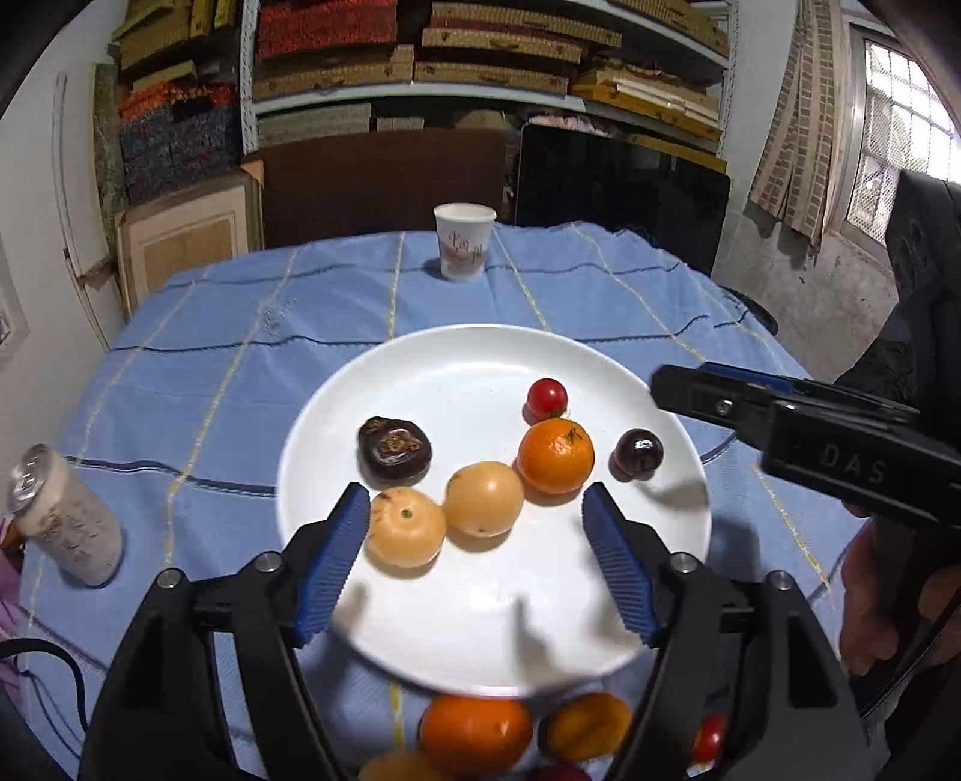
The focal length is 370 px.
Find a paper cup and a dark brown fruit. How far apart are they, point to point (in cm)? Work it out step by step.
Paper cup: pixel (465, 226), depth ≈ 38.1 cm
Dark brown fruit: pixel (395, 449), depth ≈ 20.8 cm
Offset in the image plane ≈ 22.2 cm
Depth offset = 38.1 − 20.8 = 17.3 cm
Total distance = √(offset in the image plane² + depth offset²) = √(22.2² + 17.3²) = 28.1 cm
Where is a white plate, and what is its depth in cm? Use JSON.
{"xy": [522, 616], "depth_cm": 16.4}
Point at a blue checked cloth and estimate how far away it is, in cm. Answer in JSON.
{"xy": [202, 388], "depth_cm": 26.9}
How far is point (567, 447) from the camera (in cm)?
20.1
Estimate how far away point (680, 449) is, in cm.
21.9
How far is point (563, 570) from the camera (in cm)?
18.4
